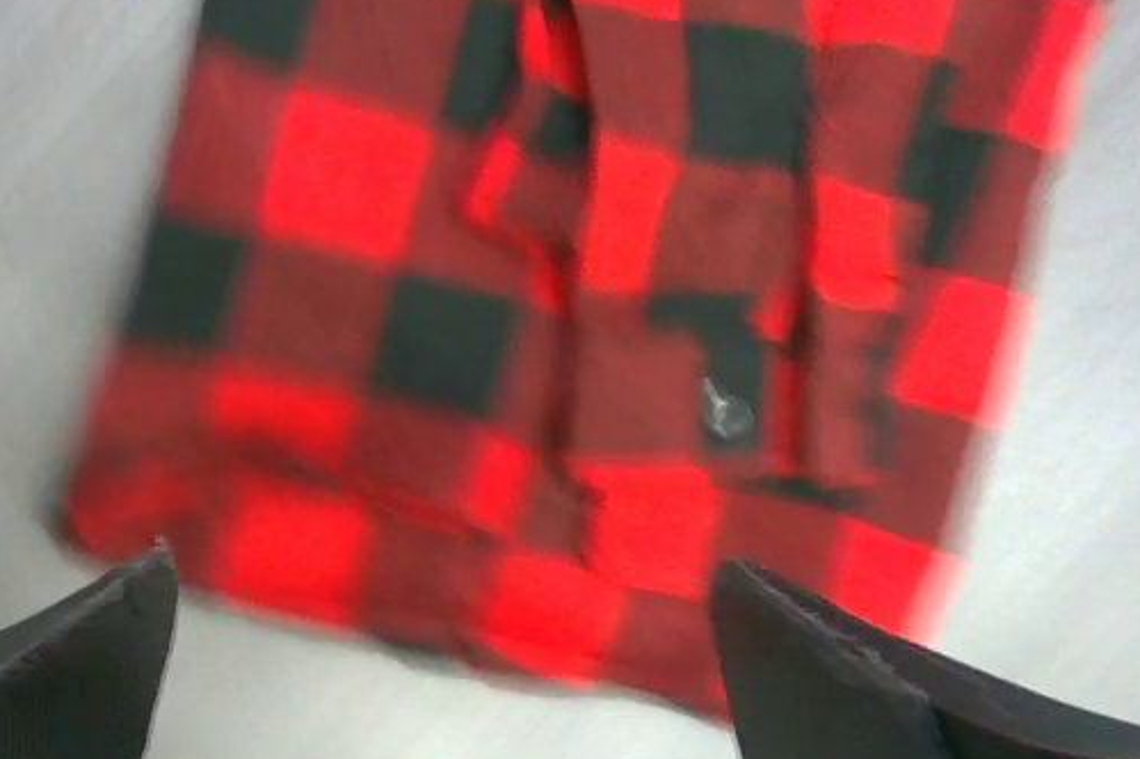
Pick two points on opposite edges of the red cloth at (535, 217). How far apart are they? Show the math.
Actual size ≈ 24.5 cm
Edge pixels: (179, 122), (1009, 344)
Apparent size = √((1009 - 179)² + (344 - 122)²) = 859 px
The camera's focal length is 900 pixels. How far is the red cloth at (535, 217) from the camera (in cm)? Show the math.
Depth = focal length · actual size / apparent size = 900 · 24.5 / 859 = 25.7 cm
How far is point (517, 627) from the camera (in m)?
0.26
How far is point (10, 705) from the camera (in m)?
0.09
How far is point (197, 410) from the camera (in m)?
0.25
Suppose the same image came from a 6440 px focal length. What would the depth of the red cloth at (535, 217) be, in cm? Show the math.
Depth = focal length · actual size / apparent size = 6440 · 24.5 / 859 = 183.7 cm
